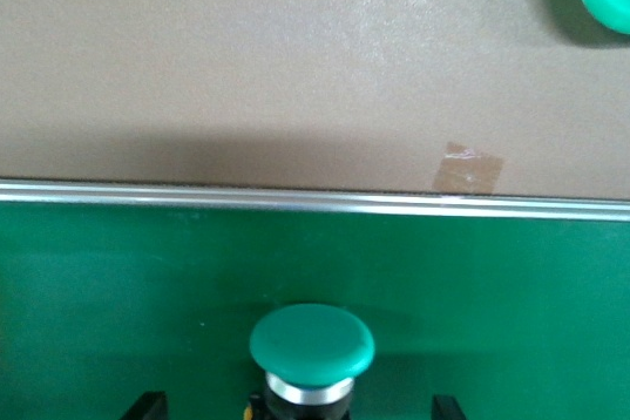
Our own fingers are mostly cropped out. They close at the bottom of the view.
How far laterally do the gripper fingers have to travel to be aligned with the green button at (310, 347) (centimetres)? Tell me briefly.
0.3 centimetres right, roughly.
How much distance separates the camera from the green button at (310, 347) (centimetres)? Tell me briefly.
Roughly 14.4 centimetres from the viewpoint.
